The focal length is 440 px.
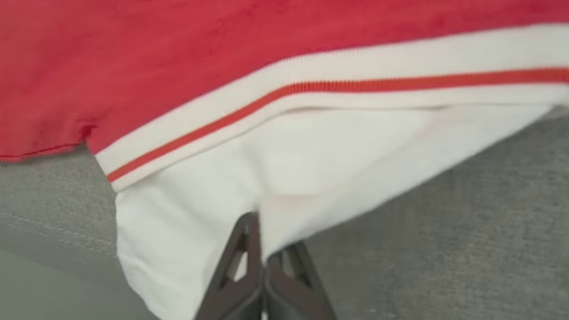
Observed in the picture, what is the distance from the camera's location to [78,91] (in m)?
0.18

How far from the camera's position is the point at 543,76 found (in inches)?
3.81

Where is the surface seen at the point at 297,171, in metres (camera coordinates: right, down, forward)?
(0.003, 0.003, 0.121)

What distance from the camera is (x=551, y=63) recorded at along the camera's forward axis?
0.317 ft

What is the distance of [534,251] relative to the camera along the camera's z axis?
110mm

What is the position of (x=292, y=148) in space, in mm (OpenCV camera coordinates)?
(2, -3, 123)

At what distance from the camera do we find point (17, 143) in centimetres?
20.8

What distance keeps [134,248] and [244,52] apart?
0.266ft

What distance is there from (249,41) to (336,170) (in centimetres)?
5.3

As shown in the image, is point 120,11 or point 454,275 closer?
point 454,275

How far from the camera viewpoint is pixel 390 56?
4.47 inches

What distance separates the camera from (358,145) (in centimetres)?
11.4

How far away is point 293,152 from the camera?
12.3cm

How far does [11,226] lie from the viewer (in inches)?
10.15

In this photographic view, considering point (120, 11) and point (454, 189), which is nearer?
point (454, 189)

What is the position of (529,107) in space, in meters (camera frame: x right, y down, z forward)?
(0.052, -0.011, 0.097)

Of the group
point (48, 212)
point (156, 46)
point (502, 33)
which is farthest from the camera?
point (48, 212)

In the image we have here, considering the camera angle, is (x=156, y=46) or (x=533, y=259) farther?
(x=156, y=46)

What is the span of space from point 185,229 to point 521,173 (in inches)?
3.92

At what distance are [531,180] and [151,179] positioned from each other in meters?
0.11

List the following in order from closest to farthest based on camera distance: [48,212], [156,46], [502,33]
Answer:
[502,33]
[156,46]
[48,212]

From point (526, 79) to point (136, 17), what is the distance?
13.9 centimetres

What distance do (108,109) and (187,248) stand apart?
0.216 feet
